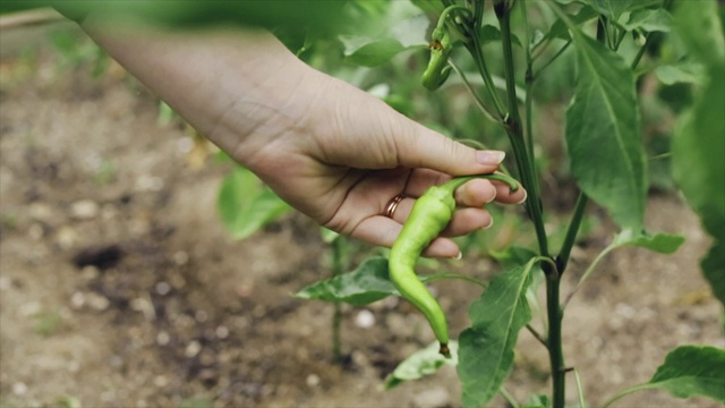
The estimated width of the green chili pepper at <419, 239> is 1.8 cm.
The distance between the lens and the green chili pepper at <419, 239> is 80.5 cm.
